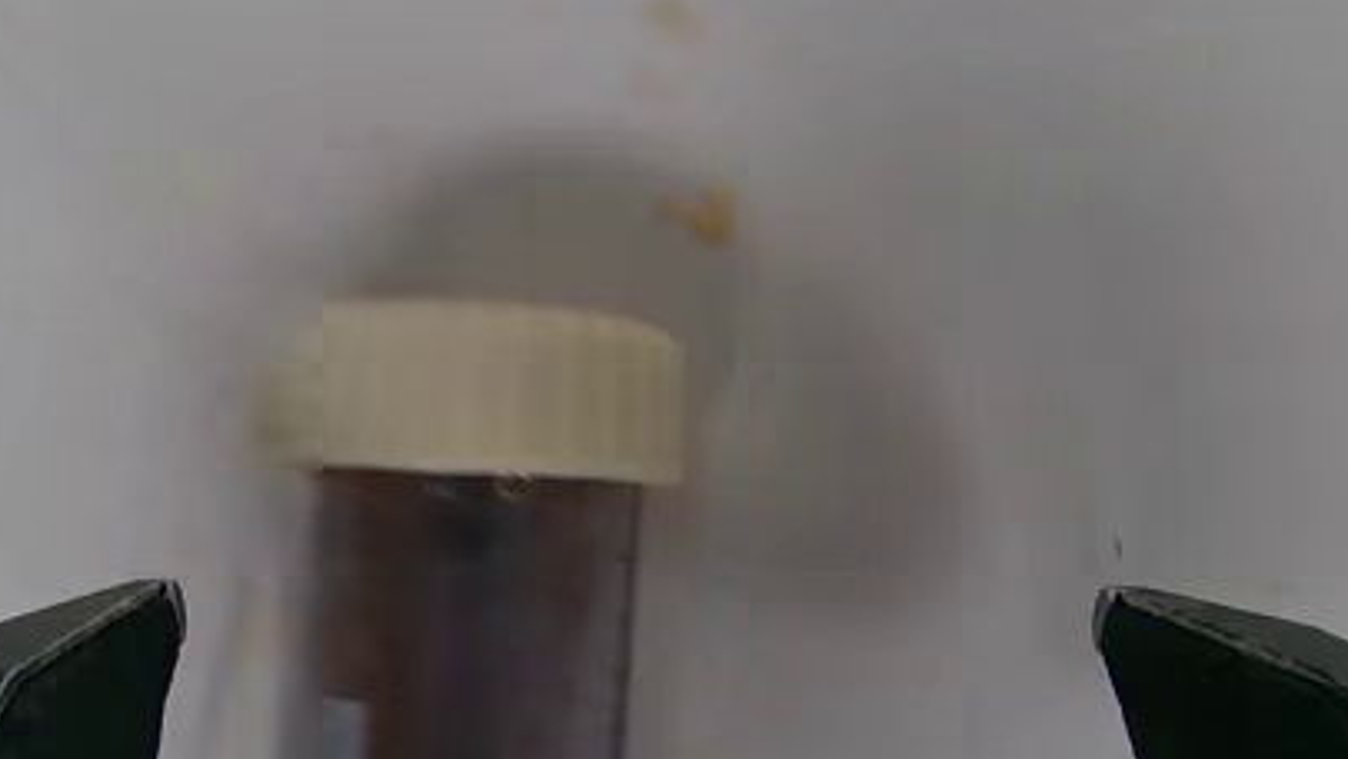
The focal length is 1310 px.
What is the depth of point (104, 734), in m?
0.084
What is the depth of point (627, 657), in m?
0.119
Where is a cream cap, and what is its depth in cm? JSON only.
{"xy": [474, 391], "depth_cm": 9.7}
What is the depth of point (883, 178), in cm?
11.8
